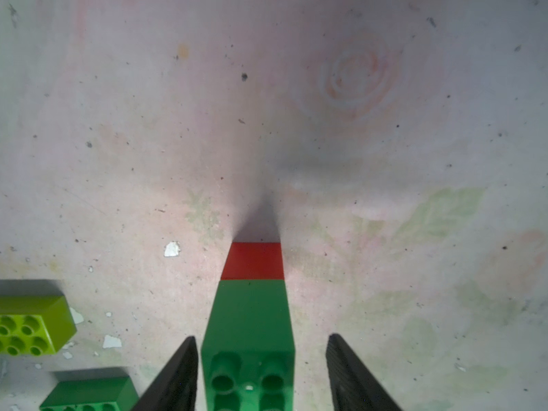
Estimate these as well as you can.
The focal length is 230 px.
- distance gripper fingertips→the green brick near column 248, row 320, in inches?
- 0.6 in.
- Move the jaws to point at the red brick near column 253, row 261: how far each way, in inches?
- Left by 0.1 in / up by 0.3 in.
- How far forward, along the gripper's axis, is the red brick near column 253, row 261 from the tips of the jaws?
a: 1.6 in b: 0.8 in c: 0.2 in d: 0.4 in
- a
